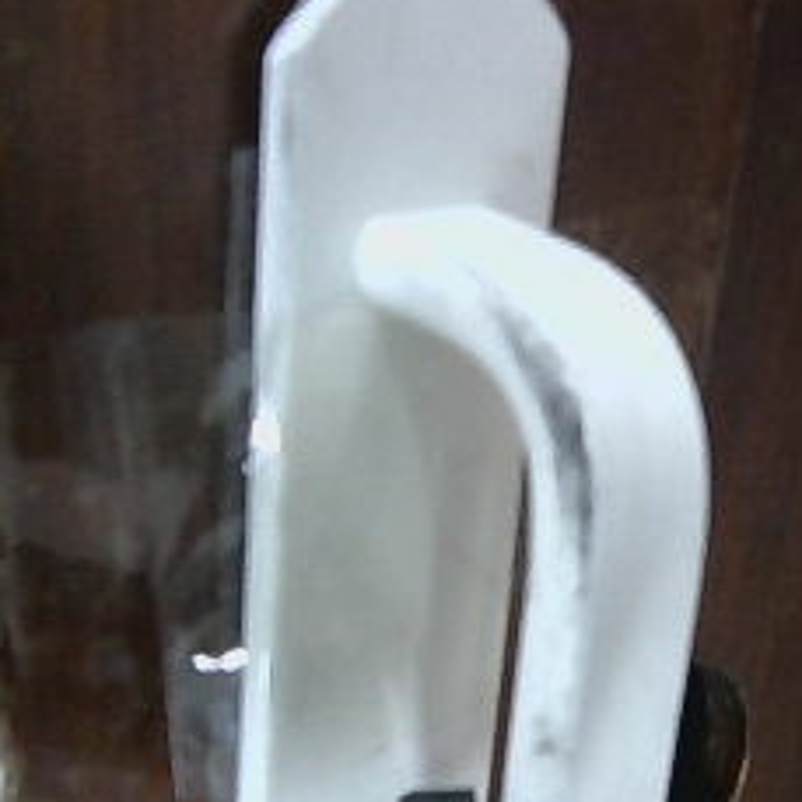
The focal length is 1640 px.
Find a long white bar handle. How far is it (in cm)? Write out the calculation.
Location: (436, 337)
Opposite edges: (247, 619), (688, 636)
Size in pixels = sqrt((688 - 247)^2 + (636 - 619)^2) = 441 px
True size ≈ 3.9 cm
Depth = focal length * true size / size in pixels = 1640 * 3.9 / 441 = 14.5 cm
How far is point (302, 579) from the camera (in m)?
0.141
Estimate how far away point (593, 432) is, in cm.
12.1
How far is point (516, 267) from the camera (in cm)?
13.0
